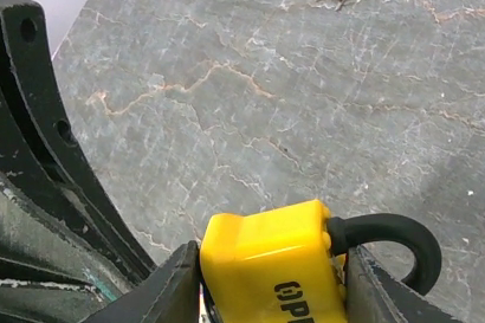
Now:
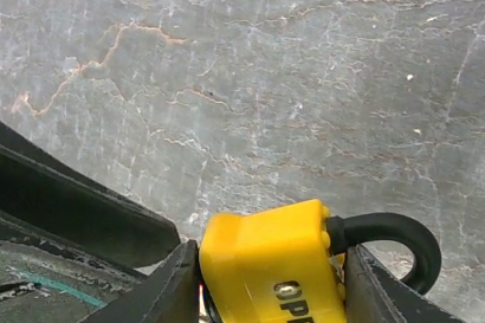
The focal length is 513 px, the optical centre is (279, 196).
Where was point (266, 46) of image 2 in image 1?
[348, 126]
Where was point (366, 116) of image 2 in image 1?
[423, 213]
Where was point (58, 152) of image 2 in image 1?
[122, 154]
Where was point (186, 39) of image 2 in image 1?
[274, 95]
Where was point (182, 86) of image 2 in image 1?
[260, 135]
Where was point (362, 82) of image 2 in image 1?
[427, 183]
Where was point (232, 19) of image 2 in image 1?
[322, 92]
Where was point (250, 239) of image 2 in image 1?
moved
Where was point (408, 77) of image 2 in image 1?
[469, 192]
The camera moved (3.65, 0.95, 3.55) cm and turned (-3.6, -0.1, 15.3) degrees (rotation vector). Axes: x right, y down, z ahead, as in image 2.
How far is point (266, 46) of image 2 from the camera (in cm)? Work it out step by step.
Match in image 1: (348, 126)
Lens distortion: small
With the camera's turn undone = (348, 126) rotated by (3.6, 0.1, -15.3) degrees = (324, 77)
Disparity in x = 324 - 266 = 58 px
Pixels from centre = 324 - 279 = 45 px
Depth = (focal length * move right - pixels from centre * move ahead) / disparity = (513 * 3.65 - 45 * 3.55) / 58 = (1872.45 - 159.75) / 58 = 1712.7 / 58 = 29.5 cm
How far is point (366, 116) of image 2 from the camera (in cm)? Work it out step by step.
Match in image 1: (423, 213)
Lens distortion: small
With the camera's turn undone = (423, 213) rotated by (3.6, 0.1, -15.3) degrees = (419, 142)
Disparity in x = 419 - 366 = 53 px
Pixels from centre = 419 - 279 = 140 px
Depth = (focal length * move right - pixels from centre * move ahead) / disparity = (513 * 3.65 - 140 * 3.55) / 53 = (1872.45 - 497) / 53 = 1375.45 / 53 = 26.0 cm
